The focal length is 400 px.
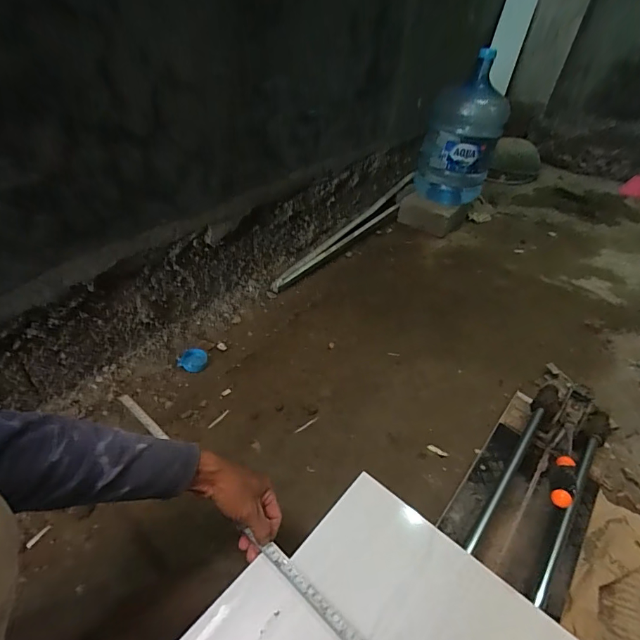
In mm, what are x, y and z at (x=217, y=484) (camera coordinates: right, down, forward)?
(-128, 206, 498)

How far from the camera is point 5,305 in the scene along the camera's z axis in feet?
1.992

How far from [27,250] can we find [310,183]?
2.763ft

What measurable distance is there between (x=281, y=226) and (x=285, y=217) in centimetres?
3.1

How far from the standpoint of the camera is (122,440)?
1.462ft

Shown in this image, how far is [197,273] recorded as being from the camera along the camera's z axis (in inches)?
39.43

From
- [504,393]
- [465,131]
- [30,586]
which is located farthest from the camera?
[465,131]

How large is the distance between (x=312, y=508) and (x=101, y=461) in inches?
16.12

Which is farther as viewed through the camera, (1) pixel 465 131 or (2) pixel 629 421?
(1) pixel 465 131

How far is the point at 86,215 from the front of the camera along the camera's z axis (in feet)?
2.203

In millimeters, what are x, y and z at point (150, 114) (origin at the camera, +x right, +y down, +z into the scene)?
(-297, -360, 696)

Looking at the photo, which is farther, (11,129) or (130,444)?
(11,129)

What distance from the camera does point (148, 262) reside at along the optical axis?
839 mm

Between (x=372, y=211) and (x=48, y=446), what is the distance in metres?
1.451

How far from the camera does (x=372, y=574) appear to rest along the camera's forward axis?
530 mm

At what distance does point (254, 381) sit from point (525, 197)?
2012 millimetres

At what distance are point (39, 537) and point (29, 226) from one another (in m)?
0.495

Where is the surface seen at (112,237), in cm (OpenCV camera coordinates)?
(-38.5, -15.3, 73.1)

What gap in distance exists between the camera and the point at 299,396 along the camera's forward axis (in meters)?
0.925

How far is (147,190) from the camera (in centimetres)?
75.9

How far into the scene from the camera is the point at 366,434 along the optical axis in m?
0.850

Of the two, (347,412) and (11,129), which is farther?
(347,412)

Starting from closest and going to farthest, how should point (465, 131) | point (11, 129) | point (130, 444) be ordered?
1. point (130, 444)
2. point (11, 129)
3. point (465, 131)
